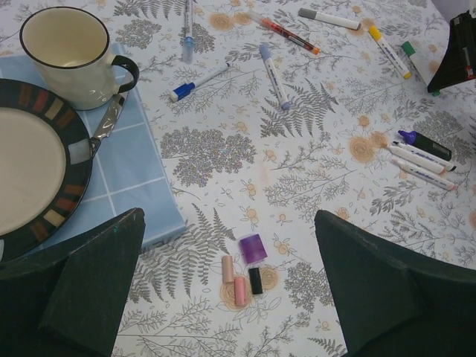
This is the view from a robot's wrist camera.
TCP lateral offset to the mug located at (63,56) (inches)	8.4 left
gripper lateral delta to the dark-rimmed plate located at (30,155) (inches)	9.3 left
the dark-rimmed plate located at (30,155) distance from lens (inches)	13.3
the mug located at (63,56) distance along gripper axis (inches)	10.8
